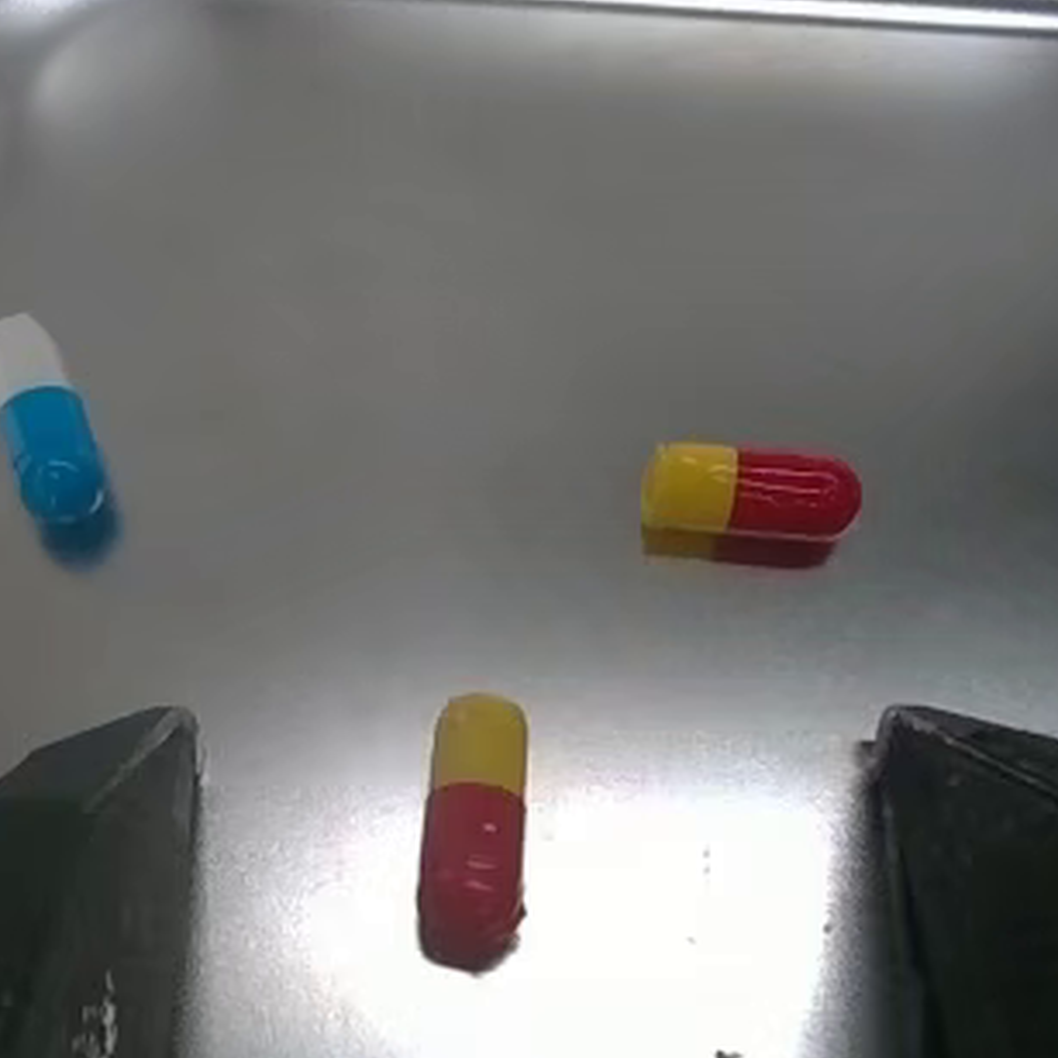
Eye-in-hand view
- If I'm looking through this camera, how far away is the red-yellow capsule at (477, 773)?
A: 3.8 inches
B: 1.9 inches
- A
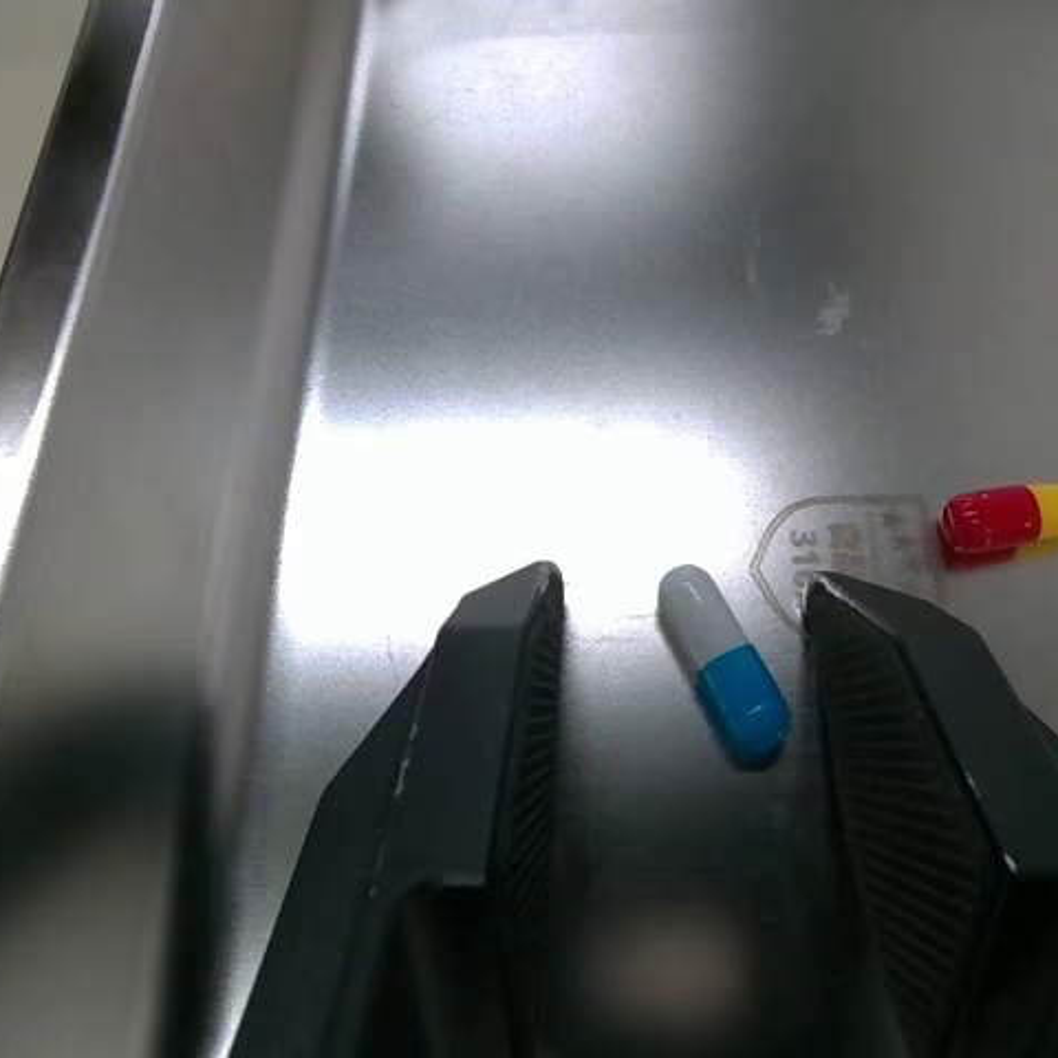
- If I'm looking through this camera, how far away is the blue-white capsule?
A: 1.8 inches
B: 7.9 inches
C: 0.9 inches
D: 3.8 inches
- D
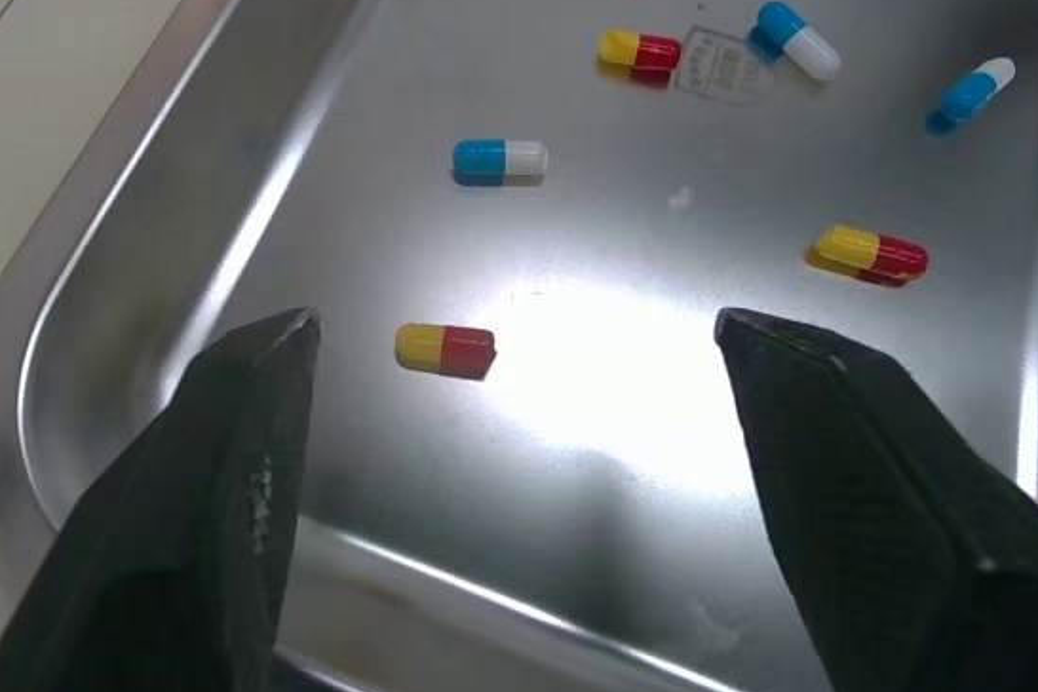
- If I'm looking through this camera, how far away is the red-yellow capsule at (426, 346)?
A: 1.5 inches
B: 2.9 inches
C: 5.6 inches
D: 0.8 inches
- C
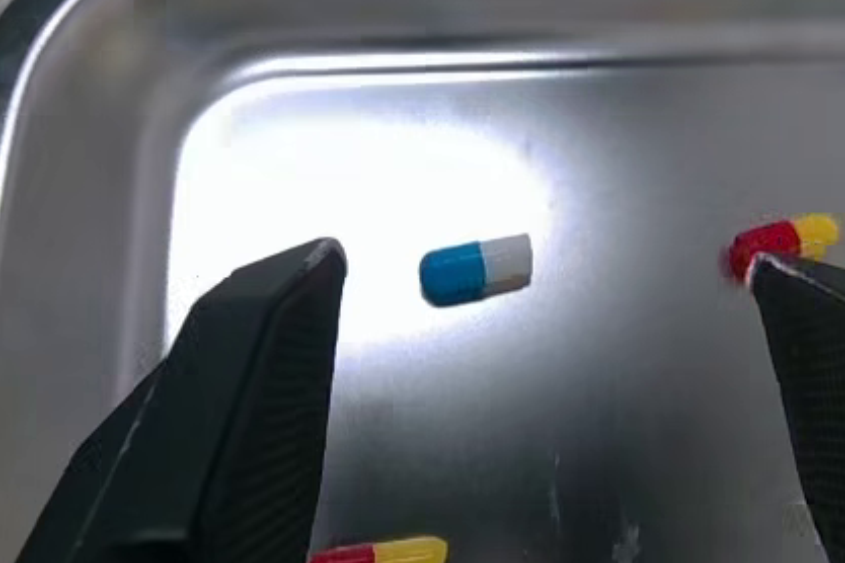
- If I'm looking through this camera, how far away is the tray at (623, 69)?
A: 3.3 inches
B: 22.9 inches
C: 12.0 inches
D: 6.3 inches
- D
